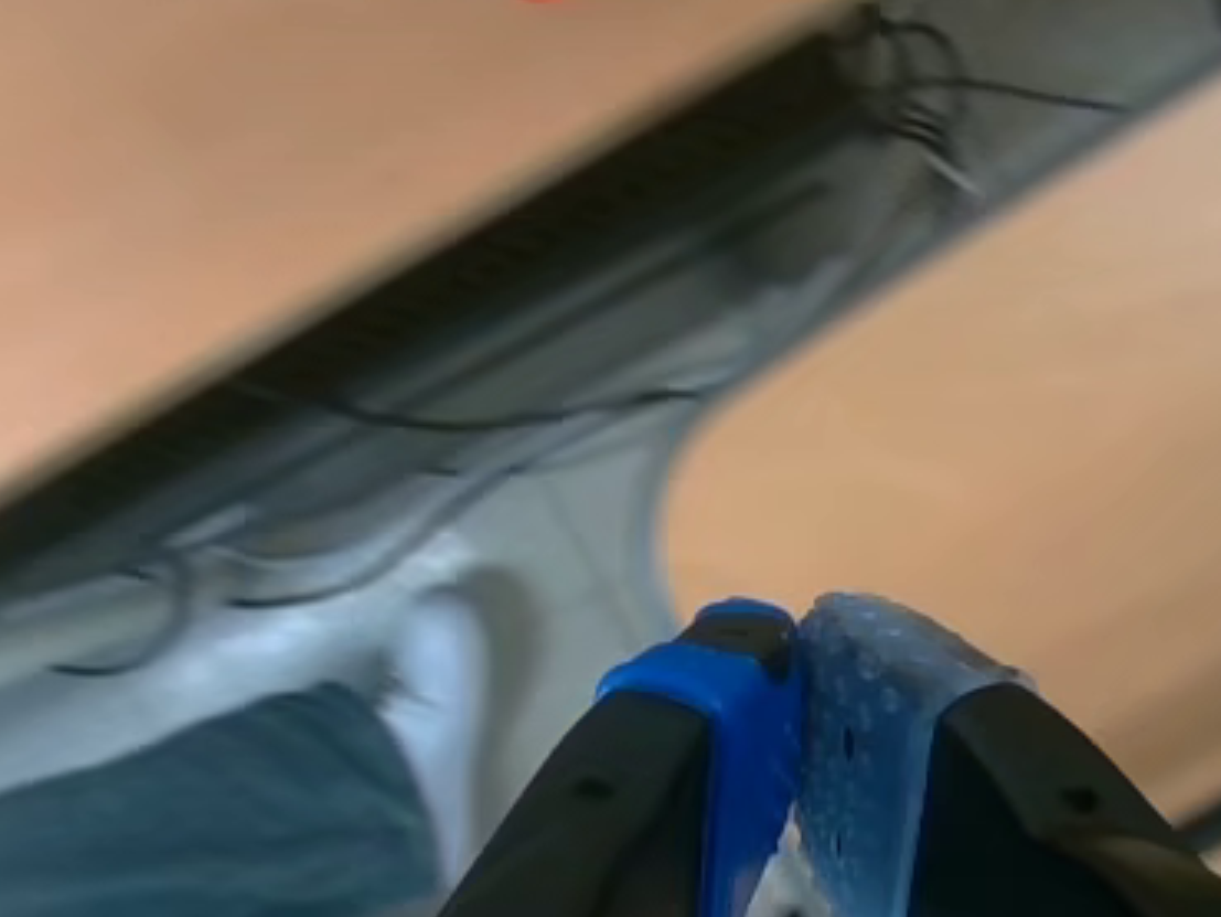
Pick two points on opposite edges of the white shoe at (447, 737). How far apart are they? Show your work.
Physical size ≈ 7.0 cm
Endpoints: (393, 734), (479, 740)
Apparent size = √((479 - 393)² + (740 - 734)²) = 86 px
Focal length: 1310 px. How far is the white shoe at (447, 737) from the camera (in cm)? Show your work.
Depth = focal length × physical size / apparent size = 1310 × 7.0 / 86 = 106.6 cm
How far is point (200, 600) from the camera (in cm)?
116.2
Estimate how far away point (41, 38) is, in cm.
38.8
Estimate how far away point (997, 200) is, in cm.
36.1
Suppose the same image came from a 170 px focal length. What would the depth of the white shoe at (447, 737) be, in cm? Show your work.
Depth = focal length × physical size / apparent size = 170 × 7.0 / 86 = 13.8 cm
